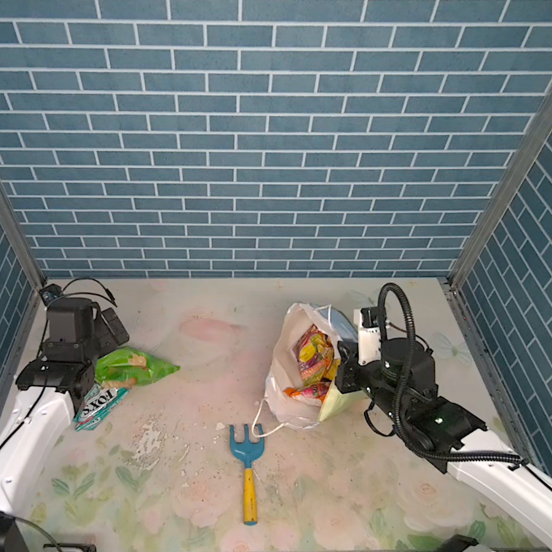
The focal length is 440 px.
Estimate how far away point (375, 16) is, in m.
0.786
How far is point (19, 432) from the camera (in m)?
0.500
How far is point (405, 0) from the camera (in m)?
0.771
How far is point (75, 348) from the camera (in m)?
0.630
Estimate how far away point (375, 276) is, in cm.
128.3
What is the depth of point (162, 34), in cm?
81.3
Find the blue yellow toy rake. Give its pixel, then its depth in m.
(249, 450), 0.903 m
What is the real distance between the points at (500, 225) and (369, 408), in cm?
70.2
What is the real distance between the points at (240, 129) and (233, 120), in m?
0.026
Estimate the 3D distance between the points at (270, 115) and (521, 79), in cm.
50.2
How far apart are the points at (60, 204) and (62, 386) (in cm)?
69.4
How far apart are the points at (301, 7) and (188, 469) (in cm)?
89.1
